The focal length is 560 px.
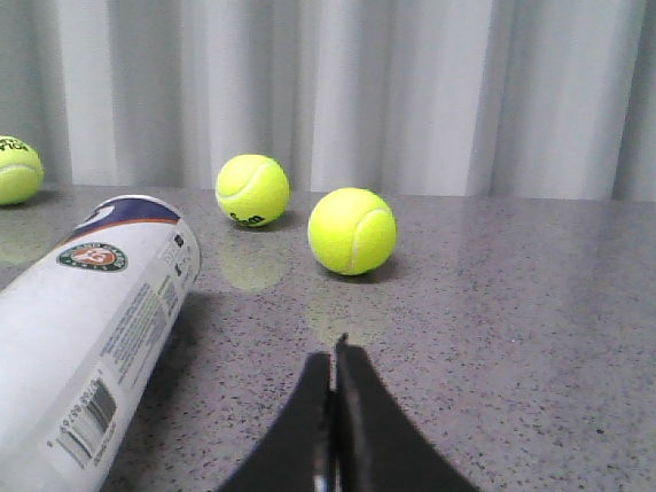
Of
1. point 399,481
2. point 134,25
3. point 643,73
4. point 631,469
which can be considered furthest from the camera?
point 643,73

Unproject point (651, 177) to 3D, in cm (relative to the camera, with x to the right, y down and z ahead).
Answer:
(38.6, -8.2, 67.8)

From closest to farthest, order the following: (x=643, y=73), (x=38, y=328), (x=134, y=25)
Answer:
(x=38, y=328)
(x=134, y=25)
(x=643, y=73)

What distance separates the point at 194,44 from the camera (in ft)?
2.064

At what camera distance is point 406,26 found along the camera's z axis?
0.620m

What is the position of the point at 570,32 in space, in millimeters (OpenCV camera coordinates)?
(264, -232, 617)

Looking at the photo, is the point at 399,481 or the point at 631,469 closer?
the point at 399,481

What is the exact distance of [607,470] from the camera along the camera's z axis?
24.9 cm

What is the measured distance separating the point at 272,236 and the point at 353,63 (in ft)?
0.757

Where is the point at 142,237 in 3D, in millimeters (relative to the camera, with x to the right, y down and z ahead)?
(-96, -4, 294)

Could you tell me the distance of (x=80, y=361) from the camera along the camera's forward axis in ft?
0.651

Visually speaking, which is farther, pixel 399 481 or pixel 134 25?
pixel 134 25

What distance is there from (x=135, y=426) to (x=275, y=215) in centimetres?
28.8

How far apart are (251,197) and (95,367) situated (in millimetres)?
310

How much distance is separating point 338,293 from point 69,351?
22.7cm

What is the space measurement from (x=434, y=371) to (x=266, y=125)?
42.5 centimetres

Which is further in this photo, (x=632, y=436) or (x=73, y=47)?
(x=73, y=47)

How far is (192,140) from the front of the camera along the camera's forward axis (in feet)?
2.203

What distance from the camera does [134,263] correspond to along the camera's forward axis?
0.269 metres

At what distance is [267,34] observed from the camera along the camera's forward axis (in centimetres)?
62.6

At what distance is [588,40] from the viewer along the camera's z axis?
2.018 ft

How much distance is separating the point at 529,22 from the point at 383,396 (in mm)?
633

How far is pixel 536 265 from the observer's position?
47.4cm
